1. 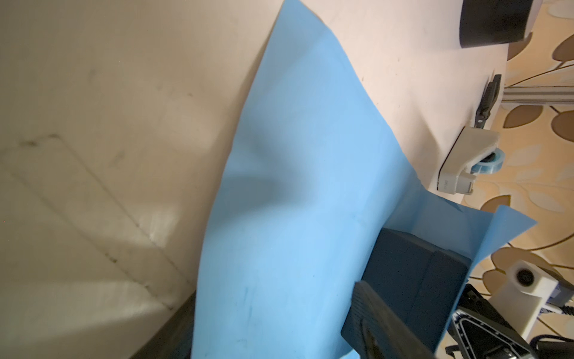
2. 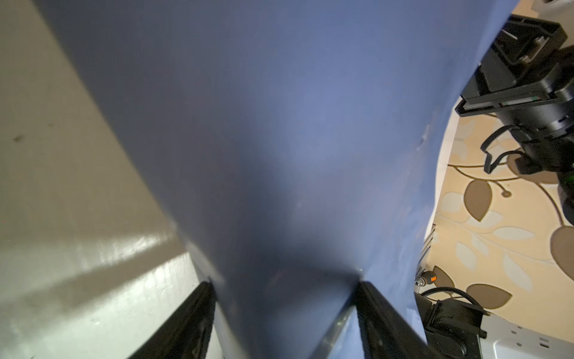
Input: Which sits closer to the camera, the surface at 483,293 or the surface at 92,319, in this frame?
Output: The surface at 92,319.
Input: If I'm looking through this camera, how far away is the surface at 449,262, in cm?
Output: 63.8 cm.
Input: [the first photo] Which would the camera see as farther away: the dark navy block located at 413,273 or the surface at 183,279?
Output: The dark navy block located at 413,273.
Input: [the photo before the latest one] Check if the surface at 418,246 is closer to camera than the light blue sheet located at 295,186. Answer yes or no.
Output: No.
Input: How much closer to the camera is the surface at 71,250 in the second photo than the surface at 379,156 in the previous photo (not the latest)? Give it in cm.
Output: 8.6 cm.
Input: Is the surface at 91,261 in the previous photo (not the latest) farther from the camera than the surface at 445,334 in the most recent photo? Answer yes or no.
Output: No.
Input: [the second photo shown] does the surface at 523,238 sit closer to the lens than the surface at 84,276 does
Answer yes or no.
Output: No.
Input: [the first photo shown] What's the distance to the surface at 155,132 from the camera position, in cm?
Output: 6.4 cm.
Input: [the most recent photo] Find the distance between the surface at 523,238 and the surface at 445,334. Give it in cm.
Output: 38.0 cm.
